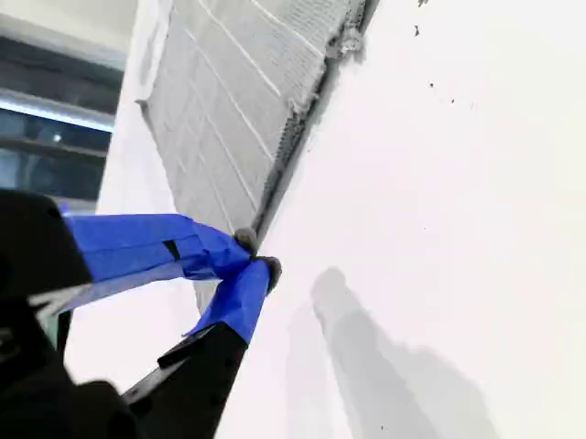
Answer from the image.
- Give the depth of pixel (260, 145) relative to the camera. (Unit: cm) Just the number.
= 18.2
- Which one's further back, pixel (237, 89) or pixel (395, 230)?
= pixel (237, 89)
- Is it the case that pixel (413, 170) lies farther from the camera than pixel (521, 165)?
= yes
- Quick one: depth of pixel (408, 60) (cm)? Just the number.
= 11.9
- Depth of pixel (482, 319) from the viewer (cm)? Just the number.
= 9.3
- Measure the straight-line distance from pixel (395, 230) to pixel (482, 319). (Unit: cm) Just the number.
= 3.3
